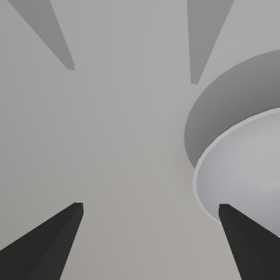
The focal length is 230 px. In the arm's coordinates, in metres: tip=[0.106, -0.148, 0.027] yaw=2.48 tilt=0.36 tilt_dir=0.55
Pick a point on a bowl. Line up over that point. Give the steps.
Bowl: pixel (272, 169)
Spot straight below the gripper: (163, 128)
Offset right in the image ≈ 0.095 m
Offset up in the image ≈ -0.031 m
Image right, in the arm's axes = (cos(yaw), sin(yaw)) = (cos(2.48), sin(2.48)) = (-0.789, 0.614)
Image up, in the arm's axes = (-sin(yaw), cos(yaw)) = (-0.614, -0.789)
Move = offset right × image right + offset up × image up = 0.095 × (-0.789, 0.614) + (-0.031) × (-0.614, -0.789) = (-0.056, 0.083) m
Goal = tip + move = (0.106, -0.148) + (-0.056, 0.083) = (0.050, -0.065) m
Length of the move = √((-0.056)² + 0.083²) = 0.100 m
Lined up before the move (within 0.02 m)? 0.100 ≥ 0.02, so no
